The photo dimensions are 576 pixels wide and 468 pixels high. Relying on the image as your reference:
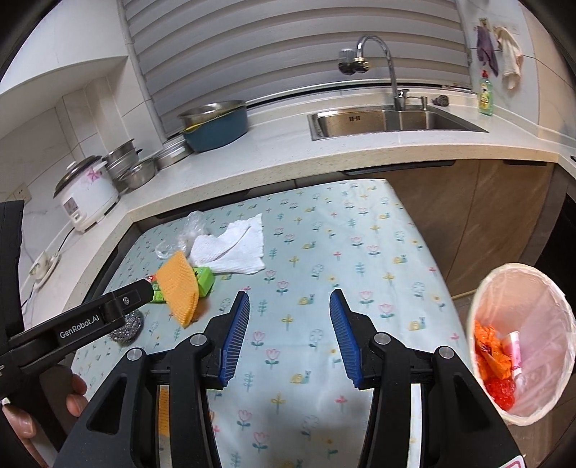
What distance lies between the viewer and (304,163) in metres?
0.446

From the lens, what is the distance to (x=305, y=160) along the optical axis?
1.451ft

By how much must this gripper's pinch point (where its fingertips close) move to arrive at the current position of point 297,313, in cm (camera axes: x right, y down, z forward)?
(0.9, 4.9, 13.0)

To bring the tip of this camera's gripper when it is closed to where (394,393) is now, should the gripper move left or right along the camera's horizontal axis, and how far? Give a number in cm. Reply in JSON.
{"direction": "right", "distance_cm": 3.1}

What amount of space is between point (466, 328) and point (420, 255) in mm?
121

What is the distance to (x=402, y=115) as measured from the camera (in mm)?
718

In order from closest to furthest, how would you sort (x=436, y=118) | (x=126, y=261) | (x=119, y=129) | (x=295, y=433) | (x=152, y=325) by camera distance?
1. (x=295, y=433)
2. (x=152, y=325)
3. (x=126, y=261)
4. (x=436, y=118)
5. (x=119, y=129)

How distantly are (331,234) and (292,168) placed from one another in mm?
190

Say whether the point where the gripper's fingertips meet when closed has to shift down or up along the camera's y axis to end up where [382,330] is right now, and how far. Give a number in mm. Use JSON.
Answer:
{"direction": "down", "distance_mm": 58}

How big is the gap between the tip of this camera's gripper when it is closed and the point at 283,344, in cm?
13.0

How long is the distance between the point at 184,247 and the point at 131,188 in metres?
0.576

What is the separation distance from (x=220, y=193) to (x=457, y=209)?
650 millimetres

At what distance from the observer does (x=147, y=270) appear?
417 millimetres

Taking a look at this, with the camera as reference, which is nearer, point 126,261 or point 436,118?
point 126,261

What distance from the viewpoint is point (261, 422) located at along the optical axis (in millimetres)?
168

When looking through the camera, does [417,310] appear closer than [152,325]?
Yes

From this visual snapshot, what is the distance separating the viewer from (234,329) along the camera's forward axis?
90mm

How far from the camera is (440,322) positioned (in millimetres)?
194

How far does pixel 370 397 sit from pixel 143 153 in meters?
1.346

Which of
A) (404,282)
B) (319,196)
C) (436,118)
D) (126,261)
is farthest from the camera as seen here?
(436,118)

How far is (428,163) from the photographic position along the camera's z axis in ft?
1.380

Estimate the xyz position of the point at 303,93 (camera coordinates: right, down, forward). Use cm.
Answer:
(6.4, -67.2, 84.5)

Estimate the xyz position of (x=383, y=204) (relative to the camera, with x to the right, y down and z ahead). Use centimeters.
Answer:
(16.8, -6.7, 37.0)

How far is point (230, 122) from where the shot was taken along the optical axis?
69.9cm

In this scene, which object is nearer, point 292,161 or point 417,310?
point 417,310

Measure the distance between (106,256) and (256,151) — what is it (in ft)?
1.645

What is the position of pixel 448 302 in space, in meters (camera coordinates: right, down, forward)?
(0.187, 0.071, 0.208)
